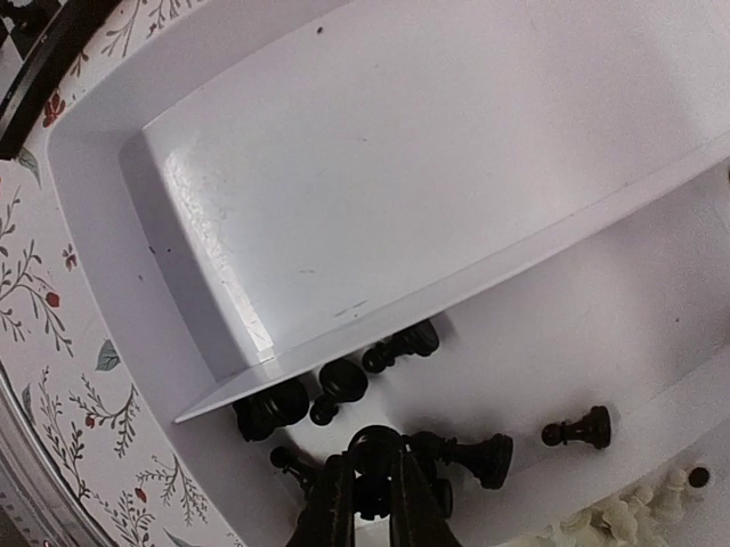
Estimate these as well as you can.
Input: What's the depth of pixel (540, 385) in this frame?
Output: Somewhere near 12.0 cm.
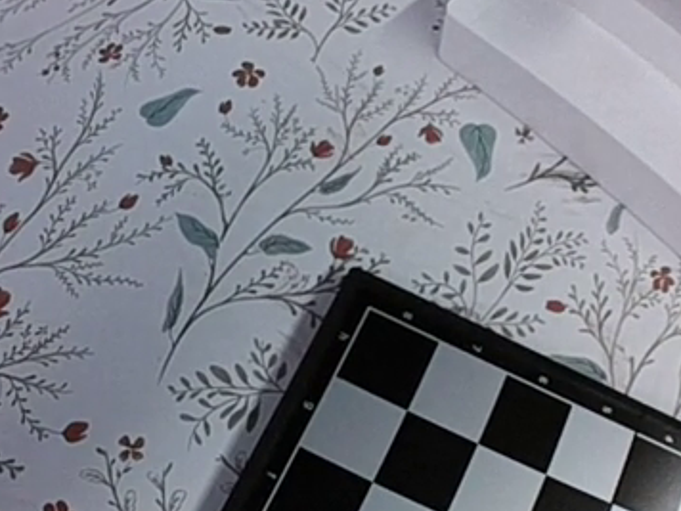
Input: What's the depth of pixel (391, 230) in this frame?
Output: Somewhere near 30.0 cm.
